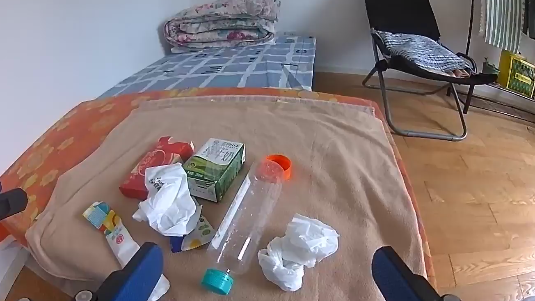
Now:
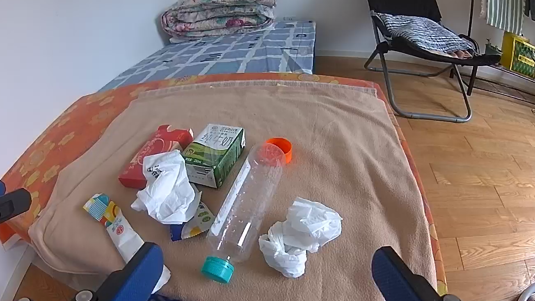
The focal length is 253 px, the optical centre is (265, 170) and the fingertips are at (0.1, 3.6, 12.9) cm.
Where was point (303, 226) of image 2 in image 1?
[302, 242]
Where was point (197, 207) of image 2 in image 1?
[198, 221]
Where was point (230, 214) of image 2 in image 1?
[230, 228]
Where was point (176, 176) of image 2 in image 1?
[177, 189]
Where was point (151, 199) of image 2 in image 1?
[153, 211]
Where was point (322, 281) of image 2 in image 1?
[318, 295]
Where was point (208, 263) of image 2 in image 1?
[208, 275]
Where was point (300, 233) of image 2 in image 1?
[299, 249]
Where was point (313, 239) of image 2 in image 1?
[310, 254]
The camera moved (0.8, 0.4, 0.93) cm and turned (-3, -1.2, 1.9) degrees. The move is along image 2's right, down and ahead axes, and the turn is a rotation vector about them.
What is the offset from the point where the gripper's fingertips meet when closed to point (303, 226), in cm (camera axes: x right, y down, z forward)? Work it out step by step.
In image 1: (302, 242)
Lens distortion: small
With the camera's turn undone = (302, 242) rotated by (3, 1.2, -1.9) degrees = (309, 227)
Shift in x = 309 - 303 = 6 px, too small to triangulate
Estimated depth ~ 26.2 cm
Right of the camera ~ 4.1 cm
Down from the camera ~ 5.9 cm
From the fingertips = (right, down, depth) - fingertips = (4.1, 5.9, 26.2) - (0.1, 3.6, 12.9) = (4.0, 2.3, 13.3) cm
If I closed now, would that point be between the fingertips? no
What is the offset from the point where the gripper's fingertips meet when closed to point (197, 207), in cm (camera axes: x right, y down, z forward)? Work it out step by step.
In image 1: (198, 221)
Lens distortion: small
With the camera's turn undone = (198, 221) rotated by (3, 1.2, -1.9) degrees = (206, 209)
Shift in x = 206 - 197 = 9 px, too small to triangulate
Estimated depth ~ 31.8 cm
Right of the camera ~ -8.8 cm
Down from the camera ~ 4.8 cm
From the fingertips = (right, down, depth) - fingertips = (-8.8, 4.8, 31.8) - (0.1, 3.6, 12.9) = (-8.9, 1.2, 18.9) cm
If I closed now, would that point be between the fingertips? no
